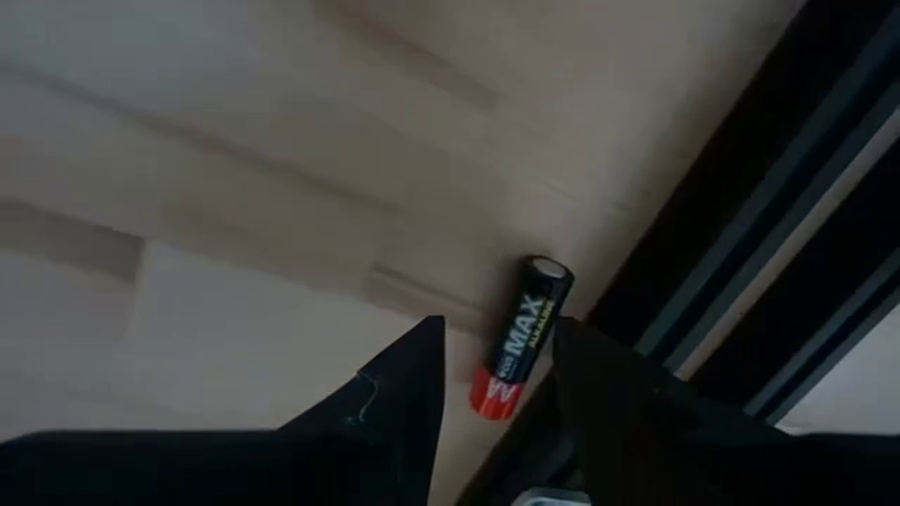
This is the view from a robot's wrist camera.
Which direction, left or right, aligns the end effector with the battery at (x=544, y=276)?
right
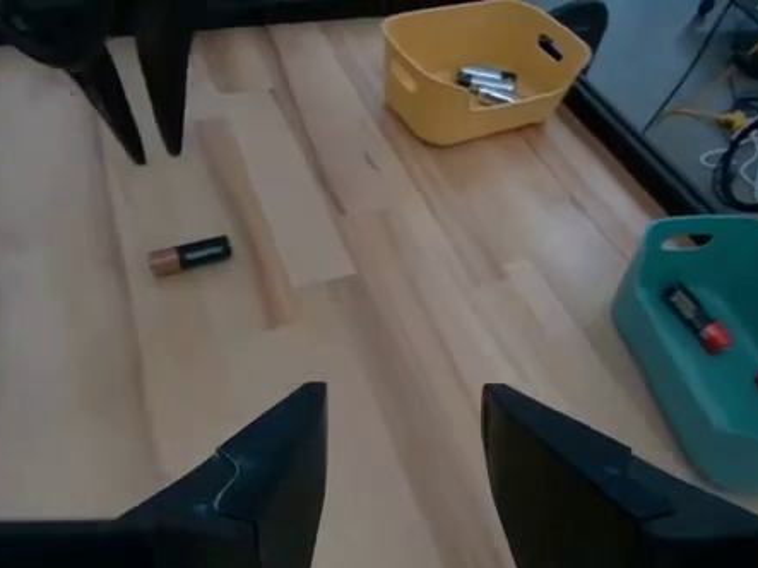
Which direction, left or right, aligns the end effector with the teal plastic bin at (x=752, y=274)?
right
